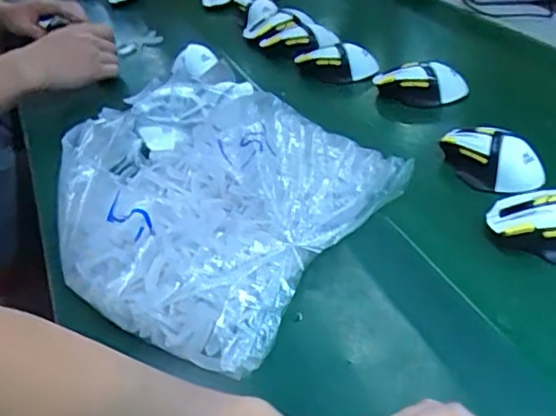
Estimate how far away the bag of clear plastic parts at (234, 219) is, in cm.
61.4
